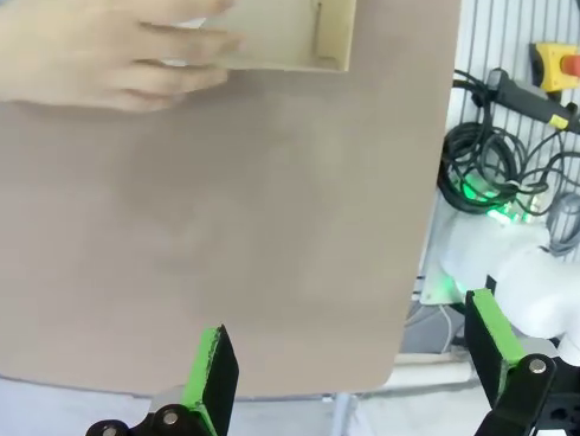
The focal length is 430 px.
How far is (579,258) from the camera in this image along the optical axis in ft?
2.525

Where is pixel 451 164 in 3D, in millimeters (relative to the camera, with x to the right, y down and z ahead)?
(255, -84, 644)

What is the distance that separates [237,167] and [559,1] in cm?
63.7

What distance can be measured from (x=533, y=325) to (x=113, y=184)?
1.789 ft

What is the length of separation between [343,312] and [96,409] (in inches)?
64.30

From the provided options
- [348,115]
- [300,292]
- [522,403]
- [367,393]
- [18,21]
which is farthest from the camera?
[367,393]

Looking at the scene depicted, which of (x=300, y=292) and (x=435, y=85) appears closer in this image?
(x=435, y=85)

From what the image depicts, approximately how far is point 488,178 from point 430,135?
18.1 cm

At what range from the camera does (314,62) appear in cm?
44.0

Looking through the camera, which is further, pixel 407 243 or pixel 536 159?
pixel 536 159

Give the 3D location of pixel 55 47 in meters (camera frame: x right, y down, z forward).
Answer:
(-0.134, -0.096, 0.206)

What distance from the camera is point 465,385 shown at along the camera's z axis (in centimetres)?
178.4

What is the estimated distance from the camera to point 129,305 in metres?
0.505

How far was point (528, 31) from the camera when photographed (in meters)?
0.601

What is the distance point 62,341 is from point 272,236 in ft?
1.053

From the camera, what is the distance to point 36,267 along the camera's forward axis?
1.535ft

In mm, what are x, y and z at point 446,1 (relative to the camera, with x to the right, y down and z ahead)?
(186, -255, 442)

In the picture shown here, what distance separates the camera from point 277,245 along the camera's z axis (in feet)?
1.676

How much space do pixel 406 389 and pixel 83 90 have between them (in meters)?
1.911

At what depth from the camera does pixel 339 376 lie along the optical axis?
60.0 centimetres

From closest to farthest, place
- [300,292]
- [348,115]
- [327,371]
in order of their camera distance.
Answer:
[348,115], [300,292], [327,371]

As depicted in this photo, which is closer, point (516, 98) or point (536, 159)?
point (516, 98)

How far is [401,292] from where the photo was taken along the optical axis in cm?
56.6
